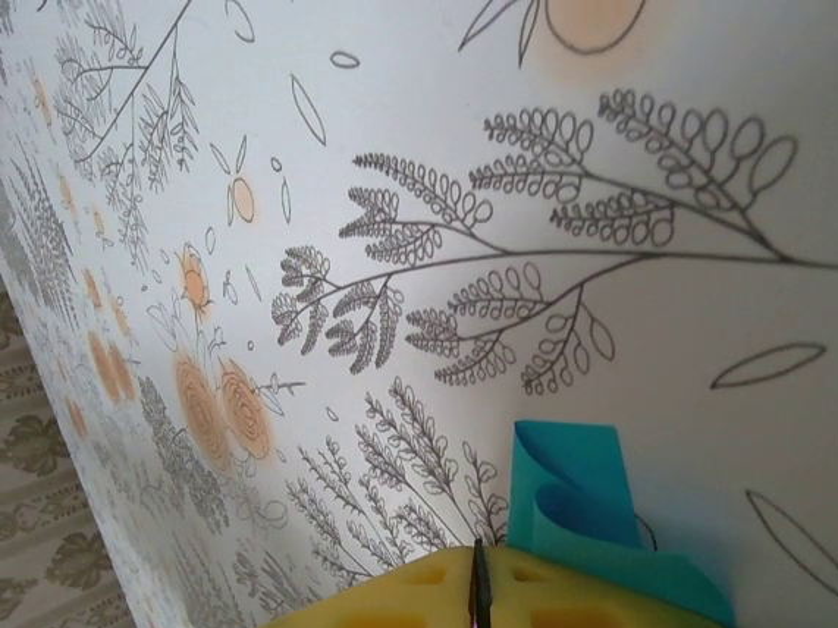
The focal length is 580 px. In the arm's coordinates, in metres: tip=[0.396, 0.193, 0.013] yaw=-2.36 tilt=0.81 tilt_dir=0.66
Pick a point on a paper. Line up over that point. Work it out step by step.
Paper: pixel (580, 492)
Spot straight below the gripper: (489, 564)
Offset right in the picture ≈ 0.018 m
Offset up in the picture ≈ 0.023 m
Picture right, in the arm's axes = (cos(yaw), sin(yaw)) = (cos(-2.36), sin(-2.36)) = (-0.710, -0.704)
Picture up, in the arm's axes = (-sin(yaw), cos(yaw)) = (0.704, -0.710)
Move = offset right × picture right + offset up × picture up = 0.018 × (-0.710, -0.704) + 0.023 × (0.704, -0.710) = (0.003, -0.029) m
New position = tip + move = (0.396, 0.193) + (0.003, -0.029) = (0.399, 0.164) m
Distance to move = √(0.003² + (-0.029)²) = 0.029 m
Lined up before moving (within 0.02 m)? 0.029 ≥ 0.02, so no
